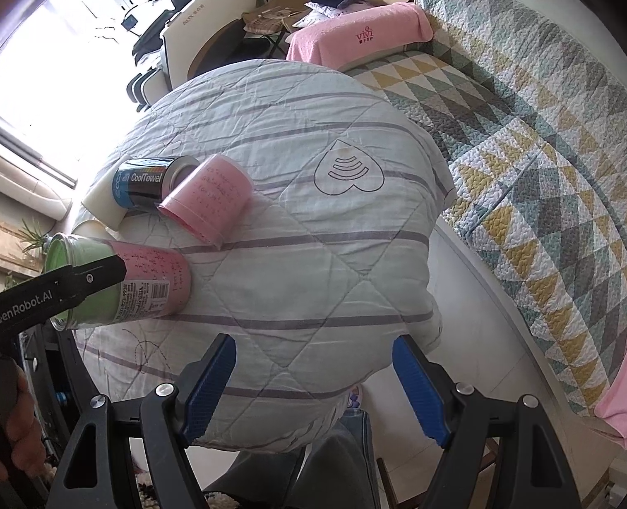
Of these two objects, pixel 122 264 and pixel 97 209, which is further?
pixel 97 209

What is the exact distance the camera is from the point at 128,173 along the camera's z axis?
21.6 cm

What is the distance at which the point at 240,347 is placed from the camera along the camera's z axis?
196mm

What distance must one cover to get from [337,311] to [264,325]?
6.0cm

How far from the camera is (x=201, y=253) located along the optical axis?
0.232 metres

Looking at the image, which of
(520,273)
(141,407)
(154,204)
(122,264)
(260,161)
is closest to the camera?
(141,407)

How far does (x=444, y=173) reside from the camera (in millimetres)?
311

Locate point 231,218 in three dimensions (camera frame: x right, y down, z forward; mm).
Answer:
(-70, -32, 211)

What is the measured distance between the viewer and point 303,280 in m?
0.202

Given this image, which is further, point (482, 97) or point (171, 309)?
point (482, 97)

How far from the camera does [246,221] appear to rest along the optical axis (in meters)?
0.231

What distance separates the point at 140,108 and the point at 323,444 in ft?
7.234

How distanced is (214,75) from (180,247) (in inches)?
12.82

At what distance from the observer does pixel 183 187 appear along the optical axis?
0.612ft

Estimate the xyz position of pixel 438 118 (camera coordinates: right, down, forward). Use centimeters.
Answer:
(37.8, -42.2, 63.2)

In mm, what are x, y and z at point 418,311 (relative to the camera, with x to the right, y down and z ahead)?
(89, 47, 200)

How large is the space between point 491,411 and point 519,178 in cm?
73.9

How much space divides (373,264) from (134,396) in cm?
28.8

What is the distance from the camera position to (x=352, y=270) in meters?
0.198

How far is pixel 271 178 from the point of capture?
24.0 centimetres

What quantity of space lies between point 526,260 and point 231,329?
26.01 inches

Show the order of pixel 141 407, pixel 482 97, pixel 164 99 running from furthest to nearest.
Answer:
pixel 482 97 → pixel 164 99 → pixel 141 407

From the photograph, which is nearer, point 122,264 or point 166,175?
point 122,264
